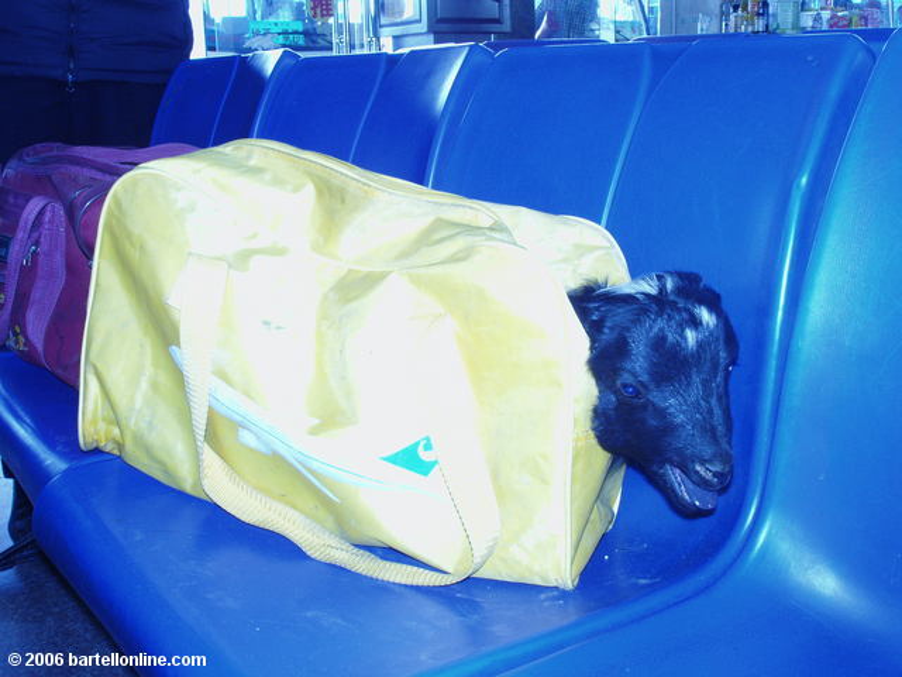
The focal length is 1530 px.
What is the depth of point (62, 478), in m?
1.402
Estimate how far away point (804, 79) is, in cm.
123.2
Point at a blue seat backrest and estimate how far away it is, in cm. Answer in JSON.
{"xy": [742, 196], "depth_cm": 124.3}
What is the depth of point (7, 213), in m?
1.771
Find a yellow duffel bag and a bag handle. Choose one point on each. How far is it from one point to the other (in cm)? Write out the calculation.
Yellow duffel bag: at (354, 364), depth ~ 117.4 cm
Bag handle: at (286, 516), depth ~ 123.2 cm
Gap across the image ~ 13.6 cm
Depth gap = 123.2 - 117.4 = 5.8 cm
Straight-line distance = sqrt(gap across the image**2 + depth gap**2) = sqrt(13.6**2 + 5.8**2) = 14.8 cm
